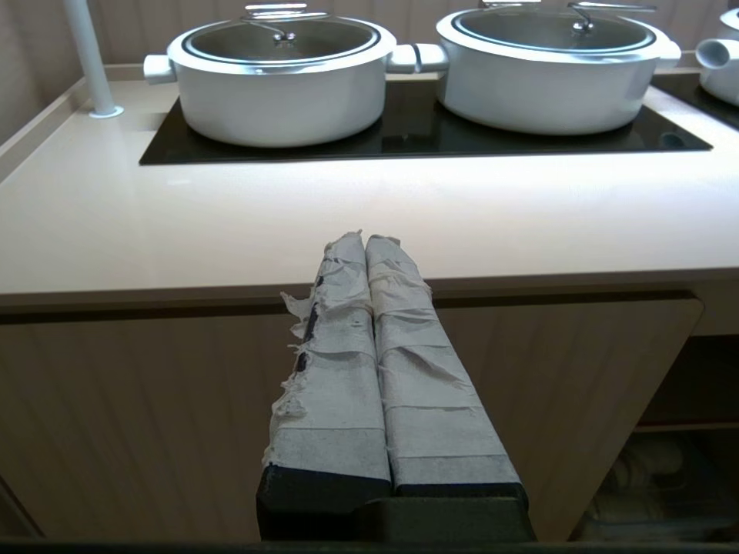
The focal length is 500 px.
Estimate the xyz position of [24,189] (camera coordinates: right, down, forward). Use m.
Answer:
(-0.429, -0.109, 0.593)

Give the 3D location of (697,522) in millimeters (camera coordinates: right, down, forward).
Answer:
(593, 448, 971)

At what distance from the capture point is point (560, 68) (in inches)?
27.05

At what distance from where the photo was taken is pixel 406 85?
94.1 centimetres

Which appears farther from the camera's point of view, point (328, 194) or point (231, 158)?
point (231, 158)

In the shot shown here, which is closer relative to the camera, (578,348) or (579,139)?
(578,348)

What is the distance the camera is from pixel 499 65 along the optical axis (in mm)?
715

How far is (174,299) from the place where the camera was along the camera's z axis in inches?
18.71

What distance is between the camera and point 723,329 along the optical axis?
0.593 m

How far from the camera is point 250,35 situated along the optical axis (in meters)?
0.825

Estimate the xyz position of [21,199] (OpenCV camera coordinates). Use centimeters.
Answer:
(-41.8, -9.3, 57.2)

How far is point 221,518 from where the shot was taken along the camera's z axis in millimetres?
689

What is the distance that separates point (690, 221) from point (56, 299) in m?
0.661

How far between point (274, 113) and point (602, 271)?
0.430 metres

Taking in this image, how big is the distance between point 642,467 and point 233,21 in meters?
1.128

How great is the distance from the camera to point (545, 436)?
2.152 feet

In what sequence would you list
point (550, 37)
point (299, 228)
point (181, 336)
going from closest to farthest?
point (181, 336) < point (299, 228) < point (550, 37)

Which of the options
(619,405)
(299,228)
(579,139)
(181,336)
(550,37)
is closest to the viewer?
(181,336)

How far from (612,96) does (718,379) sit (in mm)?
554

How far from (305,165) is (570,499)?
2.009 feet

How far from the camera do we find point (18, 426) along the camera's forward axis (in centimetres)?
53.2

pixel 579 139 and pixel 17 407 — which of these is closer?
pixel 17 407

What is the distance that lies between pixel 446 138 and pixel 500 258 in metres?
0.299
